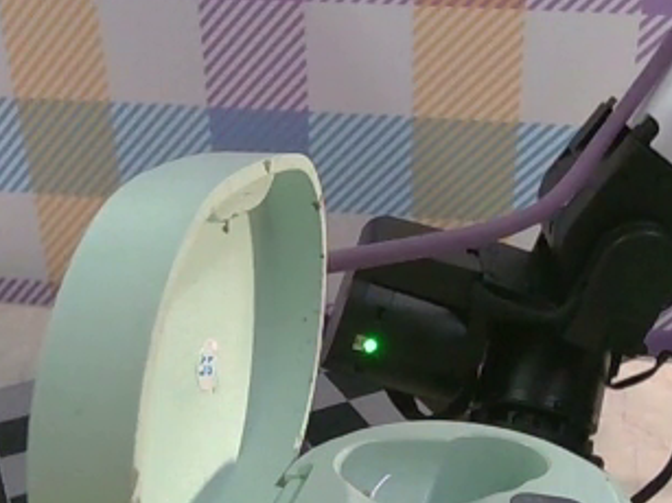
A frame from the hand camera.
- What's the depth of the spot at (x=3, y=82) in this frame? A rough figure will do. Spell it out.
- Seven hundred ninety-five millimetres
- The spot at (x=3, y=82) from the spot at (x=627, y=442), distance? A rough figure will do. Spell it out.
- Six hundred five millimetres
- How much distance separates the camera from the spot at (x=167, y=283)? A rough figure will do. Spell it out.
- Sixty-three millimetres
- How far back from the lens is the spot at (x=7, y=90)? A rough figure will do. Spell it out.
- Seven hundred ninety-eight millimetres
